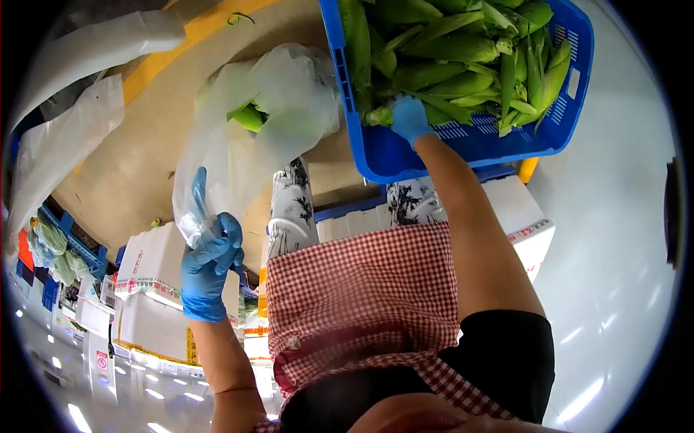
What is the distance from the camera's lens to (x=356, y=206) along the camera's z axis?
902mm

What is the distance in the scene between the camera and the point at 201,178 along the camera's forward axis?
207 millimetres

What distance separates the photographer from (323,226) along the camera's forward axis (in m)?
0.88

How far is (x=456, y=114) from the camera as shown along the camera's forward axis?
1.558ft

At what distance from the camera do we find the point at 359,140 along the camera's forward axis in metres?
0.37

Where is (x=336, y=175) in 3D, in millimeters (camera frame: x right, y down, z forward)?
(-24, -169, 946)

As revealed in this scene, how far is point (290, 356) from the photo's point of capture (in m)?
0.37

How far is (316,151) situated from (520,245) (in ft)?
2.85

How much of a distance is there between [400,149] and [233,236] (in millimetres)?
427

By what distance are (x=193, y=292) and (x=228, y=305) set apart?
1067mm

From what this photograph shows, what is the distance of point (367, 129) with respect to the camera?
0.53m

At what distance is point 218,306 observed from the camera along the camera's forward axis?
9.65 inches

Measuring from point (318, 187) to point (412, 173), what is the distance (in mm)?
538

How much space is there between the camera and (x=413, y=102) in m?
0.44

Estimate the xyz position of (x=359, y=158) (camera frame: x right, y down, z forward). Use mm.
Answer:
(31, -103, 402)

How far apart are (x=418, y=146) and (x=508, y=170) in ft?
2.51

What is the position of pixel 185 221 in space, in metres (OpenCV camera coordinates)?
(-0.173, 0.008, 0.200)

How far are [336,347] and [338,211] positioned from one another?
582mm
